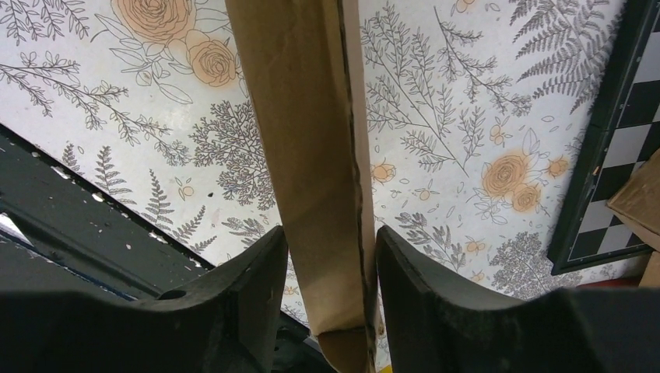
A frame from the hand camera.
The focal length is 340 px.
Query: If the chessboard at pixel (x=595, y=241) were nudged away from the picture's centre line, which way would it travel, right or left?
Result: Right.
Query: Which way should the gripper drift, left or right, to steer clear of the chessboard at pixel (x=595, y=241)?
Result: Left.
